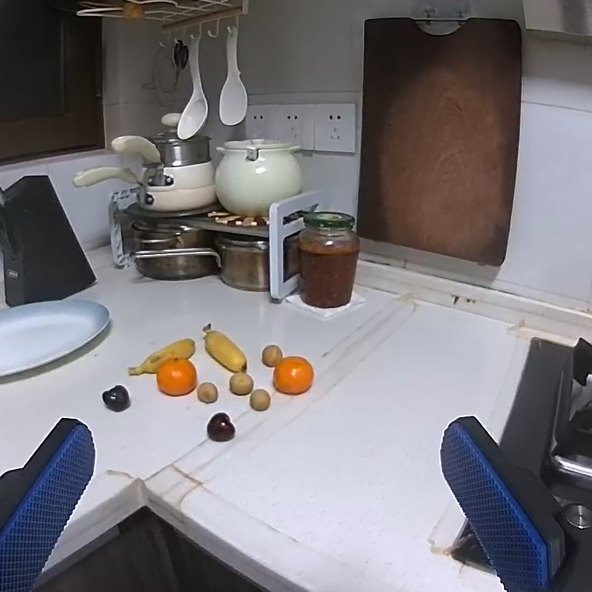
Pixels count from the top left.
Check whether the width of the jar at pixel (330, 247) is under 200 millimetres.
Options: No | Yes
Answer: Yes
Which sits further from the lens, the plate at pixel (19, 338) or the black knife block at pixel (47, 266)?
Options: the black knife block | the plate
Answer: the black knife block
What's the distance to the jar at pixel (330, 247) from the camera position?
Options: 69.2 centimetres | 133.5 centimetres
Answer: 69.2 centimetres
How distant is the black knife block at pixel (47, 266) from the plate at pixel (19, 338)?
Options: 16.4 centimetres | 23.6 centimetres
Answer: 16.4 centimetres
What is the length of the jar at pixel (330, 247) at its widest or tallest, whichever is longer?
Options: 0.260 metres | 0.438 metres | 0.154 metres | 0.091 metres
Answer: 0.154 metres
